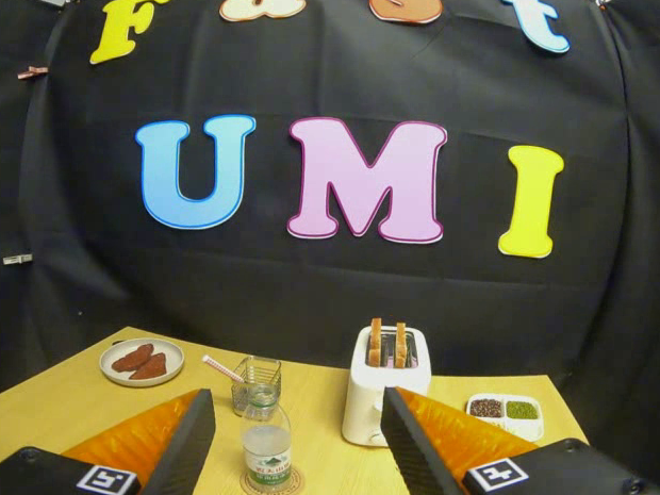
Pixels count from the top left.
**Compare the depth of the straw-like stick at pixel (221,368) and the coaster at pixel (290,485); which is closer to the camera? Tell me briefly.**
That's the coaster.

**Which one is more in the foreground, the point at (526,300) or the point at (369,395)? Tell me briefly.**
The point at (369,395) sits closer.

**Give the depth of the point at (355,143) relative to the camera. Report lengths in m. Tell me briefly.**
Maybe 0.730 m.

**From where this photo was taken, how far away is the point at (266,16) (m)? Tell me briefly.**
That's 0.709 m.

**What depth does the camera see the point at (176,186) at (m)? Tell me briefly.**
Close to 0.800 m.

